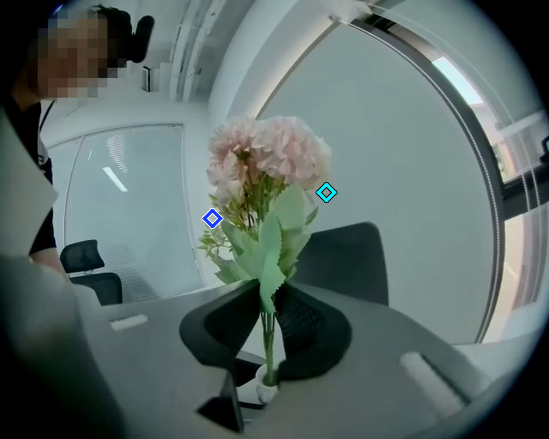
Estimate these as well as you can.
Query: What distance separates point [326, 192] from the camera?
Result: 15.7 in
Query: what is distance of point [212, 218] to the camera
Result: 39.4 in
